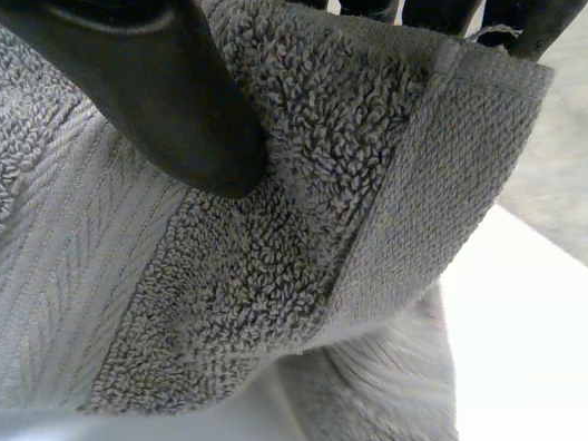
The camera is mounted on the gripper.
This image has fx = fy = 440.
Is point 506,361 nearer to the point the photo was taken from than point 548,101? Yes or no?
Yes.
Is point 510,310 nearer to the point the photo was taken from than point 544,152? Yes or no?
Yes.
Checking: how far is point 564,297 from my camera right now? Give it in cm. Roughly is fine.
53 cm.
